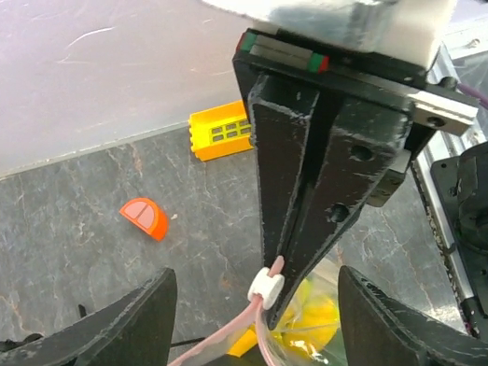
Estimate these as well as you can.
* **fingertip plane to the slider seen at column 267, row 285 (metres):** 0.007
